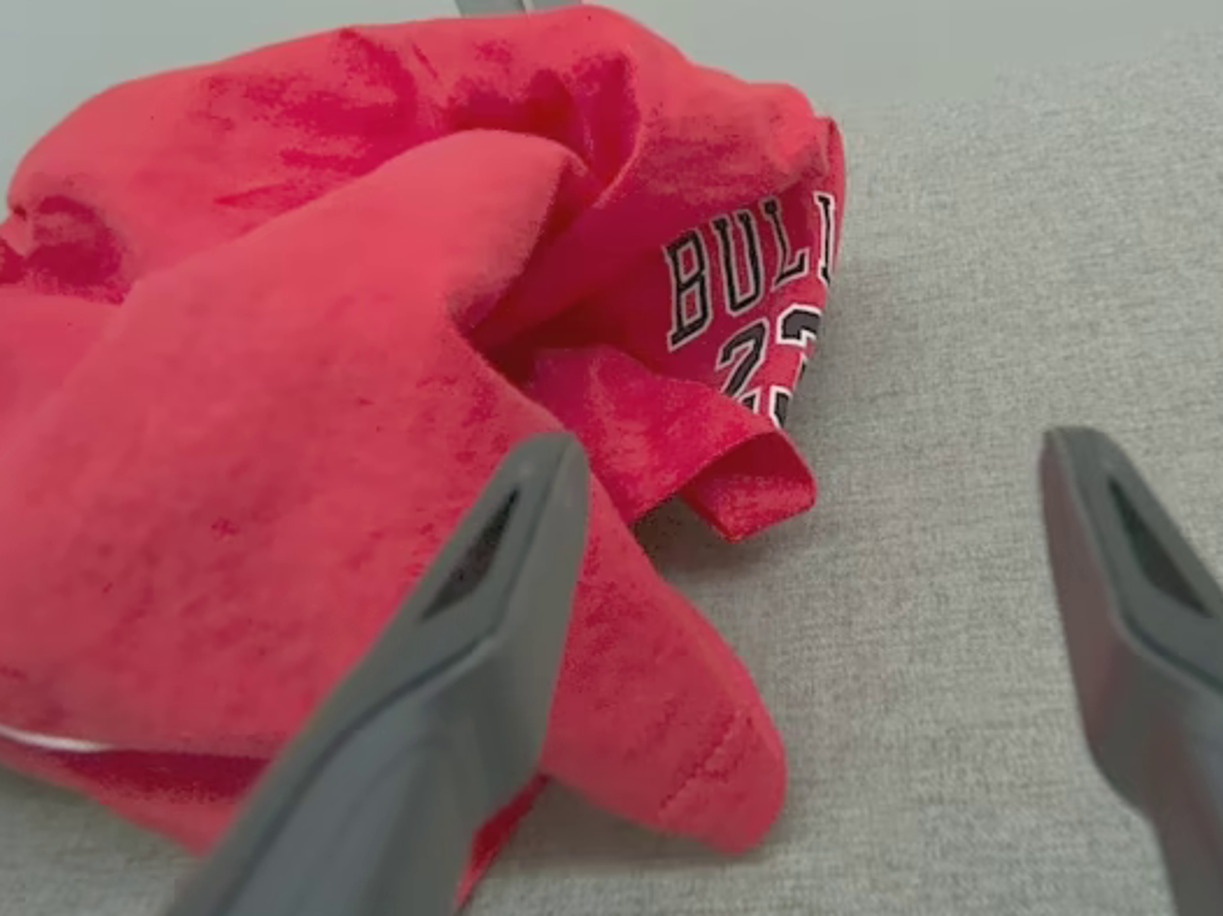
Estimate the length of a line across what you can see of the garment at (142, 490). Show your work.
True span ≈ 14.2 cm
Edge pixels: (141, 821), (145, 79)
Span in pixels = √((145 − 141)² + (821 − 79)²) = 742 px
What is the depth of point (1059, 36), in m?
0.70
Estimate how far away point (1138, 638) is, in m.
0.08
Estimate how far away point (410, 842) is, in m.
0.07
